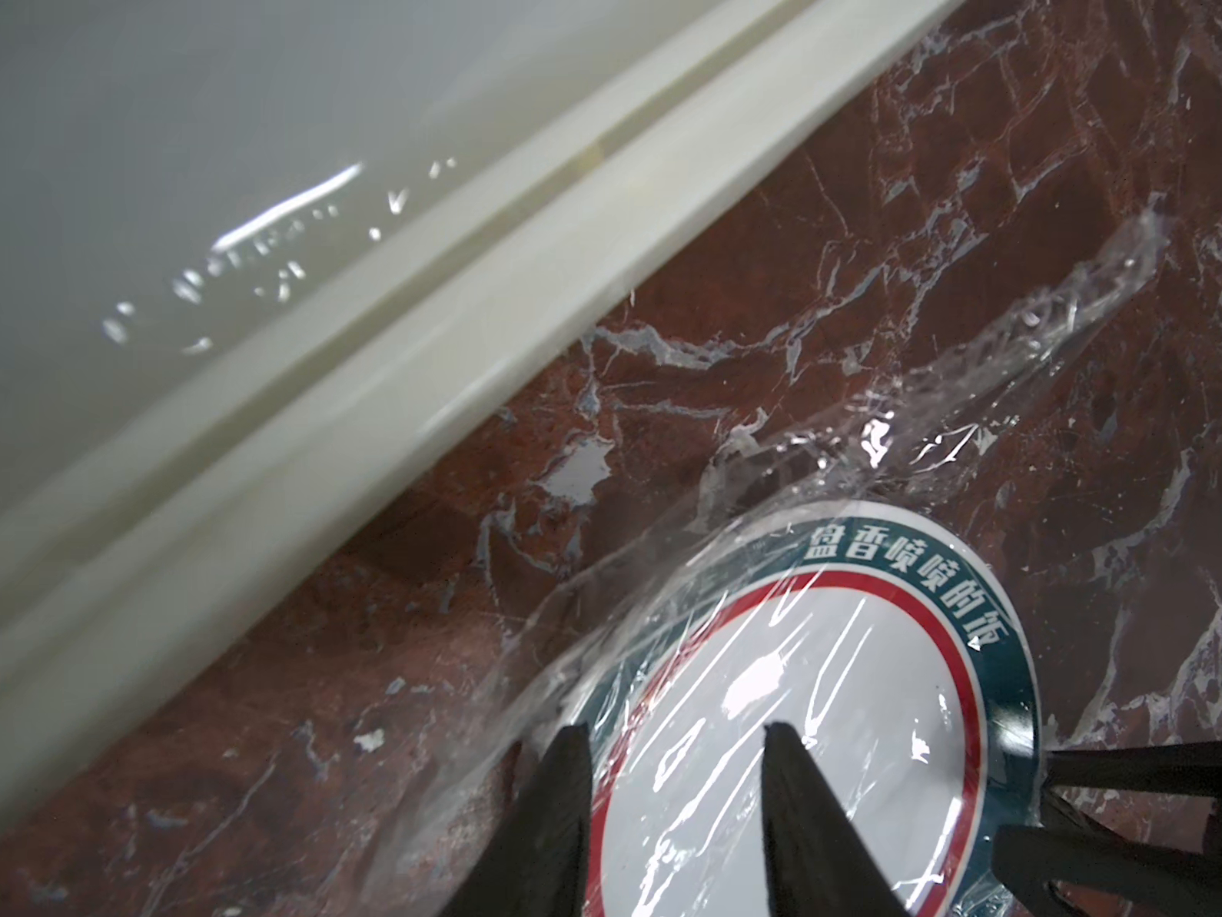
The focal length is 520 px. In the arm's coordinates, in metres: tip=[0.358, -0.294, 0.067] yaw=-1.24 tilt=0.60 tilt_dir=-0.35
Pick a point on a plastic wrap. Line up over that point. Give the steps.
Plastic wrap: at (804, 606)
Where the gripper would land: (616, 671)
Error right in the image ≈ 0.062 m
Error up in the image ≈ 0.006 m
Image right, in the arm's axes = (cos(yaw), sin(yaw)) = (cos(-1.24), sin(-1.24)) = (0.325, -0.946)
Image up, in the arm's axes = (-sin(yaw), cos(yaw)) = (0.946, 0.325)
Move = error right × image right + error up × image up = 0.062 × (0.325, -0.946) + 0.006 × (0.946, 0.325) = (0.026, -0.057) m
New position = tip + move = (0.358, -0.294) + (0.026, -0.057) = (0.384, -0.351) m
Length of the move = √(0.026² + (-0.057)²) = 0.063 m
Lined up before the move (within 0.02 m)? 0.063 ≥ 0.02, so no
